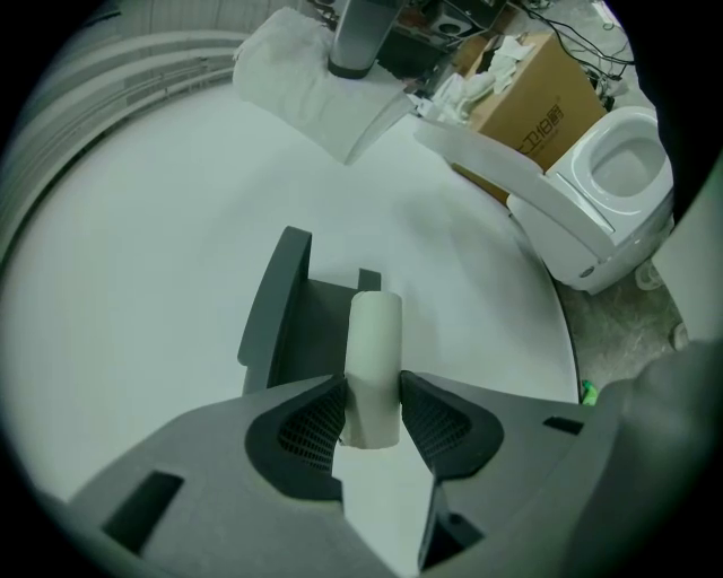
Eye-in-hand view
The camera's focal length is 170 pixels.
Prompt: Where along the depth axis is point (409, 263), counting from the camera? [centimetres] No need to be exact. Tell me briefly.
Response: The depth is 29 cm.

Prompt: For point (251, 321) and point (286, 272), which is farther from the camera? Tell me briefly.
Response: That would be point (286, 272).

Prompt: hey which is further back, point (354, 271) or the old tube
Tell me briefly.
Response: Point (354, 271), by depth.

